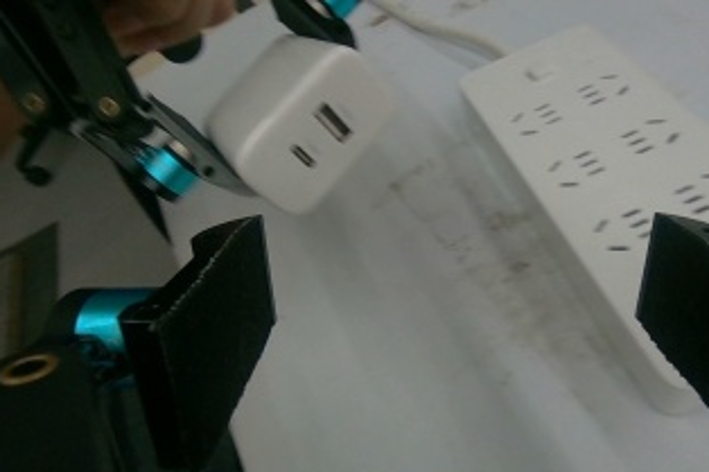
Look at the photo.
If a vertical crop line were drawn between the power strip and the white plug adapter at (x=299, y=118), which side, right or left, should you keep to retain the white plug adapter? Return JSON.
Answer:
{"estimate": "left"}
Suppose the white plug adapter got nudged directly toward the power strip. Would it move to the right or left in the image? Return JSON.
Answer:
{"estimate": "right"}
Considering only the power strip and the white plug adapter, is the white plug adapter in the foreground or the background? Return JSON.
Answer:
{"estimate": "the foreground"}
